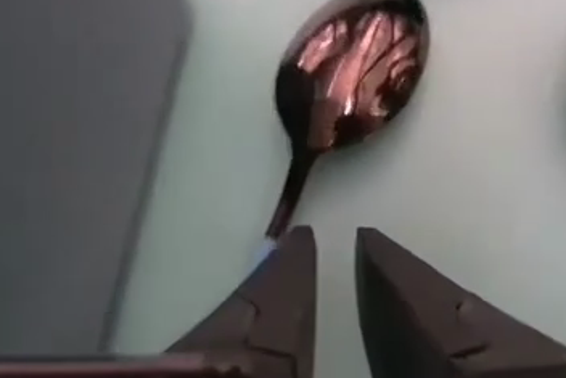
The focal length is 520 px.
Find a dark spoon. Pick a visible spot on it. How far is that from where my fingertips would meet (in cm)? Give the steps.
Where the fingertips would meet: pixel (335, 248), depth ≈ 11.0 cm
Dark spoon: pixel (343, 73), depth ≈ 12.5 cm
Forward = object depth - fingertip depth = 12.5 - 11.0 = 1.5 cm
Right of the fingertips ≈ 0.3 cm
Down from the fingertips ≈ -3.9 cm
Total distance = sqrt(forward^2 + right^2 + down^2) = sqrt(1.5^2 + 0.3^2 + (-3.9)^2) = 4.2 cm
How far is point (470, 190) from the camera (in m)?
0.126
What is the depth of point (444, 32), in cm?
13.7
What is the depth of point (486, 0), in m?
0.136
